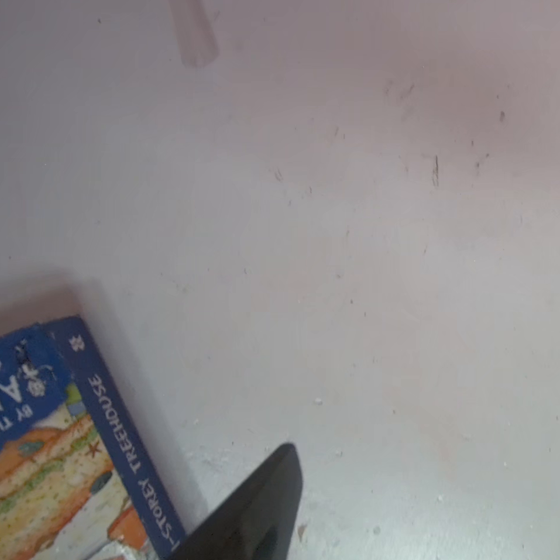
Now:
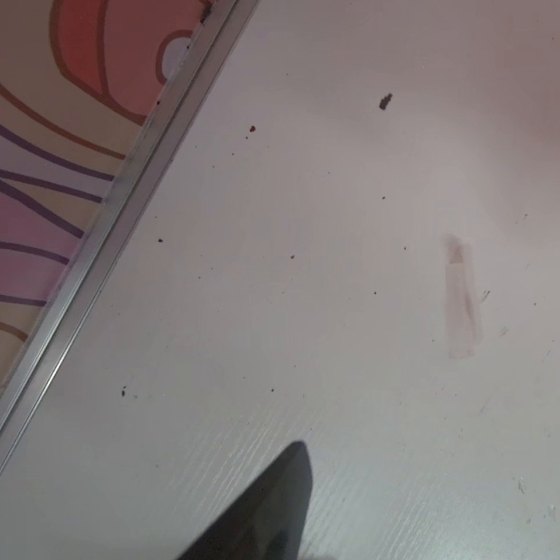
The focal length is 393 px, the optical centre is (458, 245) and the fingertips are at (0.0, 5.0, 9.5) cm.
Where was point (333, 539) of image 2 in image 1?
[98, 270]
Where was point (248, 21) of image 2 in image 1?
out of view
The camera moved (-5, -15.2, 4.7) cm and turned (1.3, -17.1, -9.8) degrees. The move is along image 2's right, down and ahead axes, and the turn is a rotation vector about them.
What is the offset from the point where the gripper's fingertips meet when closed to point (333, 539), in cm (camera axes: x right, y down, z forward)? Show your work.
Match in image 1: (98, 270)
Lens distortion: small
With the camera's turn undone = (98, 270) rotated by (-1.3, 17.1, 9.8) degrees = (271, 232)
Shift in y = 232 - 539 = -307 px
Pixels from centre = 232 - 245 = -13 px
Depth = (focal length * move down - pixels from centre * move ahead) / shift = (393 * (-15.2) - (-13) * 4.7) / (-307) = (-5973.6 - (-61.1)) / (-307) = -5912.5 / (-307) = 19.3 cm
Right of the camera: about -6.2 cm
Down from the camera: about 13.5 cm
From the fingertips = (right, down, depth) - fingertips = (-6.2, 13.5, 19.3) - (0.0, 5.0, 9.5) = (-6.2, 8.5, 9.8) cm
Would the fingertips close on that exact spot? no
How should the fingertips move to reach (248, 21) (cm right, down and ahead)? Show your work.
Match in image 1: out of view, so can't triangulate
Estimated depth: about 20.0 cm
Right of the camera: about -10.7 cm
Down from the camera: about -10.7 cm
From the fingertips = (right, down, depth) - fingertips = (-10.7, -10.7, 20.0) - (0.0, 5.0, 9.5) = (-10.7, -15.7, 10.5) cm
Would the fingertips close on that exact spot? no
